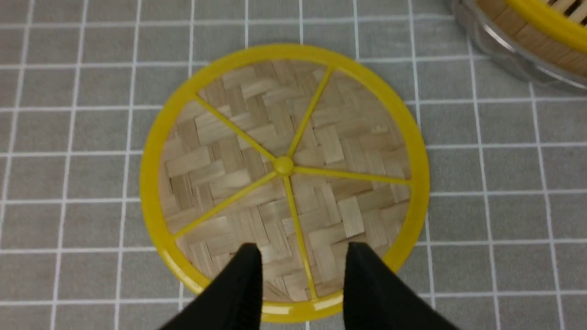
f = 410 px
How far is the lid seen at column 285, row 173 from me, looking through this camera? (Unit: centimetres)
29.3 centimeters
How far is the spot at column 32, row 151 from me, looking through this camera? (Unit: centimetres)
31.8 centimeters
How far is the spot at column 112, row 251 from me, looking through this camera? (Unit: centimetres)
30.6 centimeters
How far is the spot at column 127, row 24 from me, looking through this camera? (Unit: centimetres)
33.7 centimeters
